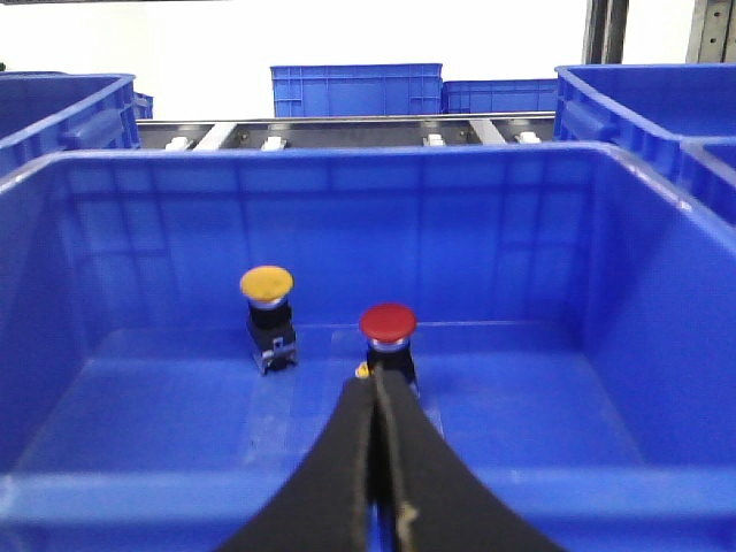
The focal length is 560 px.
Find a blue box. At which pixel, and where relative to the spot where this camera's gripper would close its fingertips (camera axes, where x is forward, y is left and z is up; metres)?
(346, 174), offset (0.310, 0.016, 0.099)

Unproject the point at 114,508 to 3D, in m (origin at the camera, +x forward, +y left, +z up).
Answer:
(0.148, 0.065, -0.064)

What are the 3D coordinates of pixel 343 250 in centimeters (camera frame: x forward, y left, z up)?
(45.9, 1.7, 1.0)

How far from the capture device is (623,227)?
383 millimetres

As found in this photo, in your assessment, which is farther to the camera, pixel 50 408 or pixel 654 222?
pixel 50 408

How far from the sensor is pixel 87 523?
148 mm

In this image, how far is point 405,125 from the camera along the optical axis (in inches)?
43.01

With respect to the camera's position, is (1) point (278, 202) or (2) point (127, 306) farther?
(2) point (127, 306)

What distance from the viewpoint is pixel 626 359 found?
15.08 inches

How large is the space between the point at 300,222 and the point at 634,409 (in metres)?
0.270

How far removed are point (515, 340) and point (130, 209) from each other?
32.6 cm

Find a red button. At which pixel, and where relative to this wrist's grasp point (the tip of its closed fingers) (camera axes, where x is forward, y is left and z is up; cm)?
(386, 324), offset (25.8, -1.2, -0.9)

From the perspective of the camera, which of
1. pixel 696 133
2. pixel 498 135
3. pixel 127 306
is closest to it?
pixel 127 306

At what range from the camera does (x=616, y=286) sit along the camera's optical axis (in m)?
0.397

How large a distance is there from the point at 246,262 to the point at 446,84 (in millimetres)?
1431

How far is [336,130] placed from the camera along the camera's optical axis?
1.093 meters

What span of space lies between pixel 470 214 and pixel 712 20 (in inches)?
40.82

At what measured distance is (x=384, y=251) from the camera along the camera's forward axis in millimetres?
459

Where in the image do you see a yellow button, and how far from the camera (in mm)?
[267,286], 415 mm

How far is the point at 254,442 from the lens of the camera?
39.4 cm
